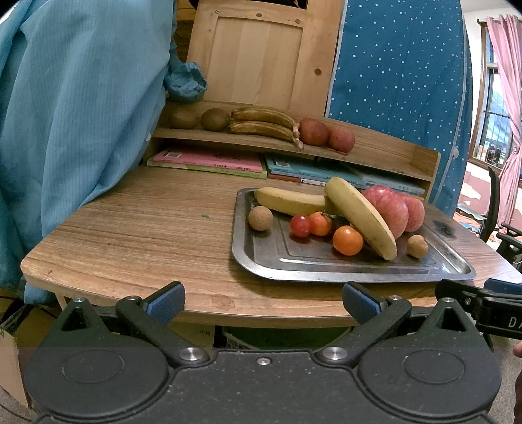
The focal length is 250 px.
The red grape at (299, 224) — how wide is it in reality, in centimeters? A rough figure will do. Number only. 2
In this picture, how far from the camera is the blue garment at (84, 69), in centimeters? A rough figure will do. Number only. 19
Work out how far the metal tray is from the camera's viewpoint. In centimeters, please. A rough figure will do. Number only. 23
